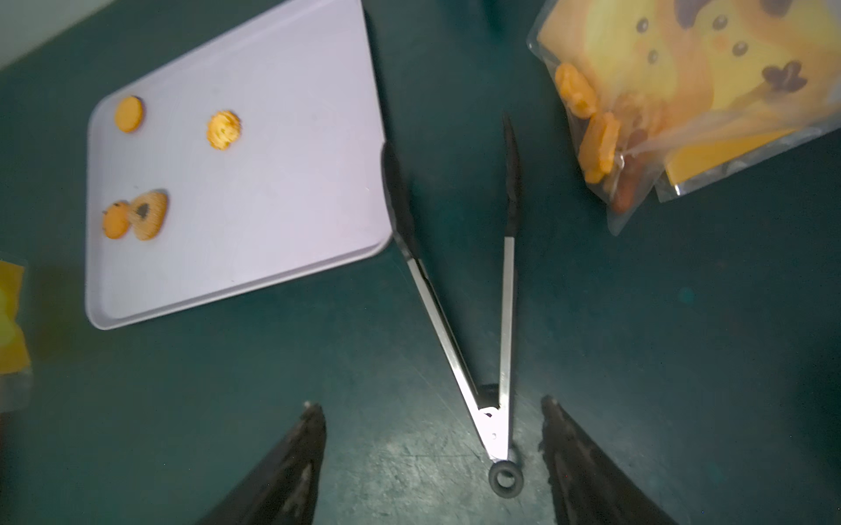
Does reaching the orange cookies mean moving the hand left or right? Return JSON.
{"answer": "left"}
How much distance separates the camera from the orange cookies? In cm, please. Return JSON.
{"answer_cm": 33.4}
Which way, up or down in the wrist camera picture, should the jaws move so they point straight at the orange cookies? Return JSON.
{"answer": "up"}
